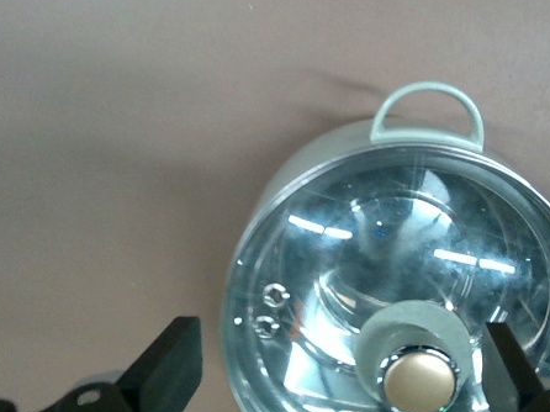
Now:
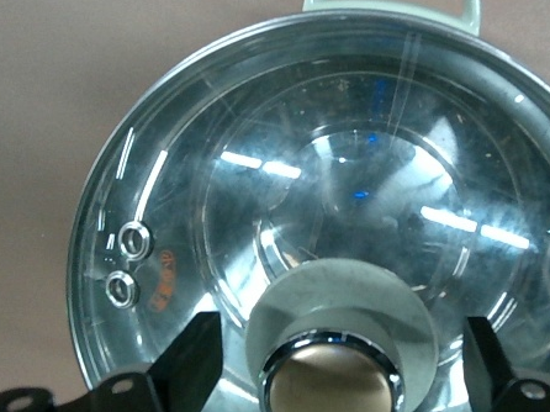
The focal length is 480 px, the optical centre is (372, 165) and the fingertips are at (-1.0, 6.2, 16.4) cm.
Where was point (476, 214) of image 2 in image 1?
[475, 251]
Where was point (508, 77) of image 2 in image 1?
[499, 175]
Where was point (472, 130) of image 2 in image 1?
[471, 195]
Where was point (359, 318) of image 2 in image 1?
[428, 336]
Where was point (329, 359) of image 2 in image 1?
[415, 361]
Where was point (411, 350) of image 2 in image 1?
[457, 352]
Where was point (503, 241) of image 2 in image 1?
[495, 269]
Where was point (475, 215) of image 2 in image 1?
[475, 252]
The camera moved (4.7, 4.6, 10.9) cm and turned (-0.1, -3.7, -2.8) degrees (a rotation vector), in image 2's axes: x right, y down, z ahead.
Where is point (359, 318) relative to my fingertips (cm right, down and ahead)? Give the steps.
Match in image 1: (428, 336)
Lens distortion: small
Corrected for the turn = (428, 336) rotated by (0.1, 3.7, 2.8) degrees = (451, 340)
Shift in x = 451 − 359 = 92 px
Pixels from centre = 451 − 372 = 79 px
Depth = (focal length × move right − pixels from centre × move ahead) ÷ shift = (480 × 4.7 − 79 × 10.9) ÷ 92 = (2256 − 861.1) ÷ 92 = 1394.9 ÷ 92 = 15.2 cm
Right of the camera = (x − centre x) × depth ÷ focal length = (359 − 372) × 15.2 ÷ 480 = -0.4 cm
Down from the camera = (y − centre y) × depth ÷ focal length = (318 − 165) × 15.2 ÷ 480 = 4.8 cm
From the fingertips = (right, down, depth) − fingertips = (-0.4, 4.8, 15.2) − (-1.0, 6.2, 16.4) = (0.6, -1.4, -1.2) cm
Would closing now pinch that exact spot? maybe
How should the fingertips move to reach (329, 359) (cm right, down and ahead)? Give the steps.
Match in image 1: (415, 361)
Lens distortion: small
Corrected for the turn = (415, 361) rotated by (0.1, 3.7, 2.8) degrees = (437, 364)
Shift in x = 437 − 329 = 108 px
Pixels from centre = 437 − 372 = 65 px
Depth = (focal length × move right − pixels from centre × move ahead) ÷ shift = (480 × 4.7 − 65 × 10.9) ÷ 108 = (2256 − 708.5) ÷ 108 = 1547.5 ÷ 108 = 14.3 cm
Right of the camera = (x − centre x) × depth ÷ focal length = (329 − 372) × 14.3 ÷ 480 = -1.3 cm
Down from the camera = (y − centre y) × depth ÷ focal length = (359 − 165) × 14.3 ÷ 480 = 5.8 cm
From the fingertips = (right, down, depth) − fingertips = (-1.3, 5.8, 14.3) − (-1.0, 6.2, 16.4) = (-0.3, -0.4, -2.1) cm
Would closing now pinch that exact spot? yes
